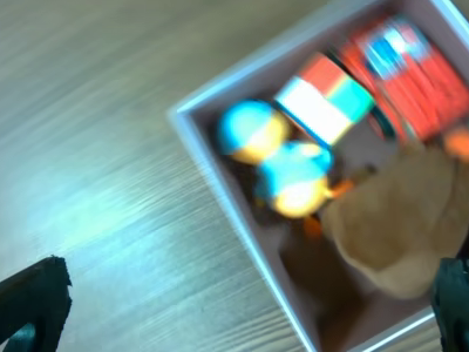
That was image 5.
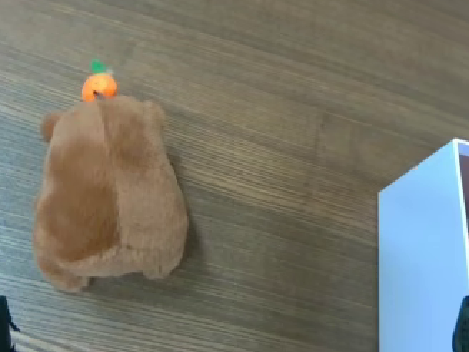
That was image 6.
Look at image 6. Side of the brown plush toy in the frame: left.
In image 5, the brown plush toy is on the right.
